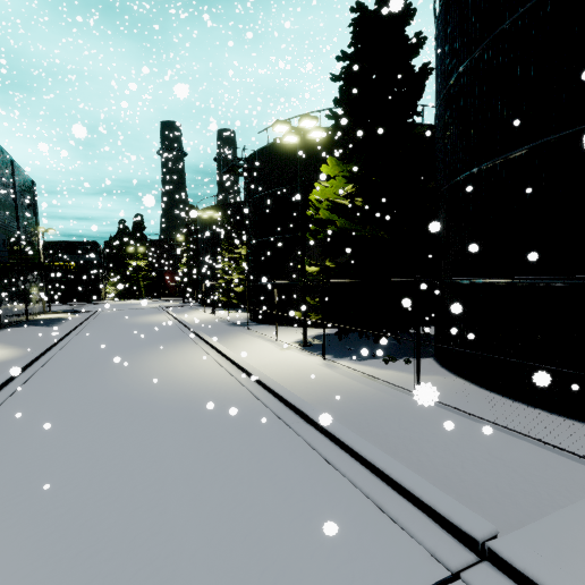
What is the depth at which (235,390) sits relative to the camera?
10.8 metres

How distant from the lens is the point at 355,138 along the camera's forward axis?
15639 millimetres

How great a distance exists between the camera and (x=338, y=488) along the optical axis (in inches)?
216

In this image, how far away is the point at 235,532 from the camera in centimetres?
457

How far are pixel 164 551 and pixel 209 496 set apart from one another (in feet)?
3.82

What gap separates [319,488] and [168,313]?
35.5 m

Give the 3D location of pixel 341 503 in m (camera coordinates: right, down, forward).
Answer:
(0.72, 3.08, 5.07)

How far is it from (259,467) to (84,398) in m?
6.95

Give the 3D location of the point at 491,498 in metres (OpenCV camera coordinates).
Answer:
(3.01, 3.12, 5.26)

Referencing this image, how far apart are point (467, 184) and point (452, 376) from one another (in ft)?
19.0

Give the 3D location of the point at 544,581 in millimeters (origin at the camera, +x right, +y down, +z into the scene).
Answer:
(2431, 2783, 3299)

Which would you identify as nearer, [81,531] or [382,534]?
[382,534]

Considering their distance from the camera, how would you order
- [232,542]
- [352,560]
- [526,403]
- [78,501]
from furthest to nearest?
[526,403]
[78,501]
[232,542]
[352,560]

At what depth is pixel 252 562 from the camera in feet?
13.2

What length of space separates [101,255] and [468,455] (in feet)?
268

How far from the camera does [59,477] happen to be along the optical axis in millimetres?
6087

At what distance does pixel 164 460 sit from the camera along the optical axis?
656 cm

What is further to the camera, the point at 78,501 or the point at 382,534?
the point at 78,501

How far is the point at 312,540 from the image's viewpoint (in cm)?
436

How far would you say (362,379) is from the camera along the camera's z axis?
11.2 meters

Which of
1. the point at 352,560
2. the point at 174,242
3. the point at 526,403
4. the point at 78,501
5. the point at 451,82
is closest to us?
the point at 352,560

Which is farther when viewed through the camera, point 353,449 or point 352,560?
point 353,449

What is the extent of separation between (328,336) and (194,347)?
7.14 metres
